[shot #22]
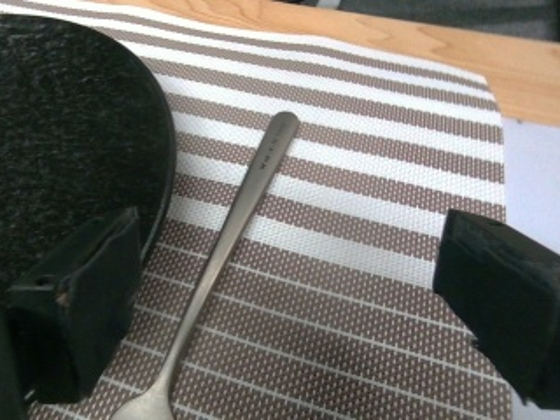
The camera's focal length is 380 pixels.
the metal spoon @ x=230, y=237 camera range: 147 millimeters
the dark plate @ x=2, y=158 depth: 154 millimeters
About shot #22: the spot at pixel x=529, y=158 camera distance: 178 millimeters
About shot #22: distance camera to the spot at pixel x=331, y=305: 138 millimeters
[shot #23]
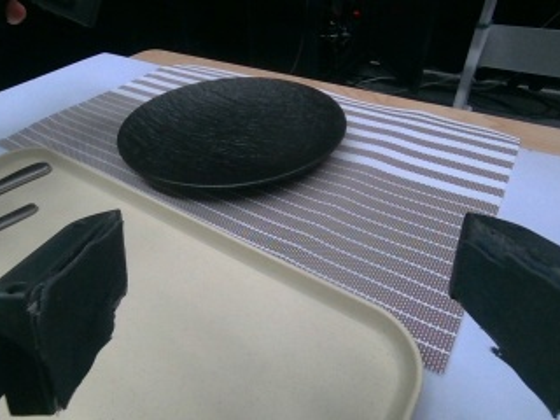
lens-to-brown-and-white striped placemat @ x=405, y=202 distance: 293 millimeters
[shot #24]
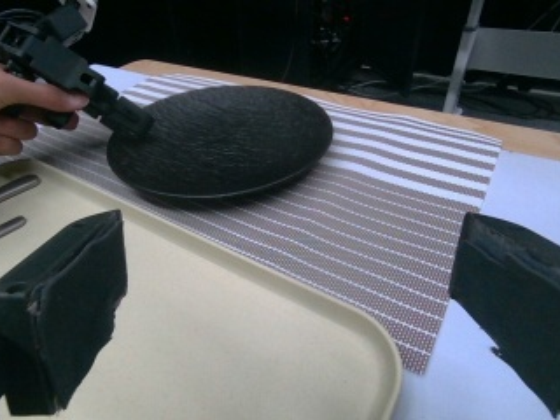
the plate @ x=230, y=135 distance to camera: 374 millimeters
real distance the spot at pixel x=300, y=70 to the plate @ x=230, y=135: 1327 millimeters
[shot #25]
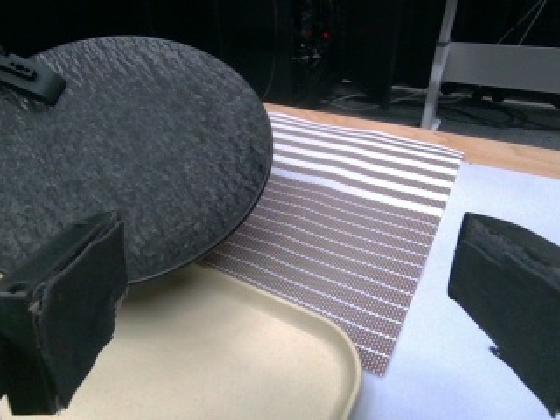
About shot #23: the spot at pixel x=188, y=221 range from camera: 260 millimeters
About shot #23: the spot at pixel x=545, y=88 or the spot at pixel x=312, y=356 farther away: the spot at pixel x=545, y=88
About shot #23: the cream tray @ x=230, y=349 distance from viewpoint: 198 millimeters
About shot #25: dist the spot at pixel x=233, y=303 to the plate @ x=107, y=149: 137 millimeters
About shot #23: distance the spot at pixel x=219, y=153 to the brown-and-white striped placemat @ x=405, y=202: 159 millimeters
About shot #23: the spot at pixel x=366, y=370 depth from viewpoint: 190 millimeters
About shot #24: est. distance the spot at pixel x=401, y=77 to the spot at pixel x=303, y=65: 430 millimeters
